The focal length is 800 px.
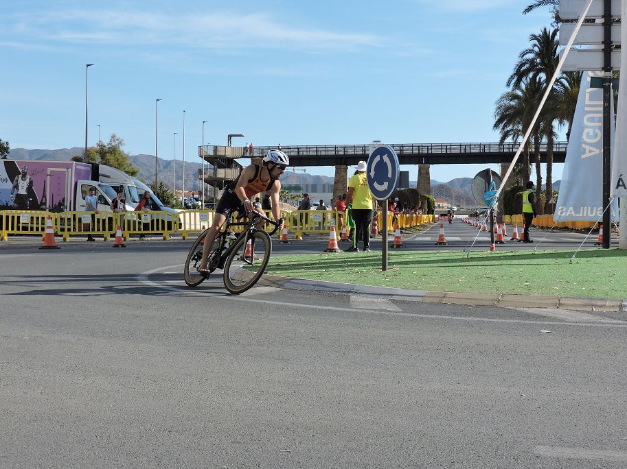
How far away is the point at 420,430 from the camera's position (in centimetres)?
387

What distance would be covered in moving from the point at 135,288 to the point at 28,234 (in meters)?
20.0

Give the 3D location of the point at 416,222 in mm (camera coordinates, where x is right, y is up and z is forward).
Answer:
(7142, 832, 55041)

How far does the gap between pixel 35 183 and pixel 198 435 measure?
99.7 feet

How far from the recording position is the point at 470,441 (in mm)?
3693

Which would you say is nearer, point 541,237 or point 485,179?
point 485,179

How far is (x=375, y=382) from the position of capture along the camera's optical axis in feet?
16.1

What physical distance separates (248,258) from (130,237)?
20.2 m

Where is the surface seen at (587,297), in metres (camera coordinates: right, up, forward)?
(2.97, -0.69, 8.57)

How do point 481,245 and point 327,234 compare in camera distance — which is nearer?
point 481,245

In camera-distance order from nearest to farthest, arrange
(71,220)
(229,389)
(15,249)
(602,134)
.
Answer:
(229,389), (602,134), (15,249), (71,220)

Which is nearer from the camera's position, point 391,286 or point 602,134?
point 391,286

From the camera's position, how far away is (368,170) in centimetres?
1173

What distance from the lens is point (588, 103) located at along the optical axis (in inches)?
623

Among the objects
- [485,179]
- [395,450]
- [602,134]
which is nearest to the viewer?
[395,450]

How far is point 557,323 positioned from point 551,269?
442 cm

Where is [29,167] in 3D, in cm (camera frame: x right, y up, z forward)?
(-1150, 271, 3252)

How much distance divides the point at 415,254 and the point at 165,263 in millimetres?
4822

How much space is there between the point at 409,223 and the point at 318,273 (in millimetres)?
37729

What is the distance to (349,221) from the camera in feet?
69.8

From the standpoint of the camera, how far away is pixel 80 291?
1000 cm

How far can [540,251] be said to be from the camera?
14.4 meters

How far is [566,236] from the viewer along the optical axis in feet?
105
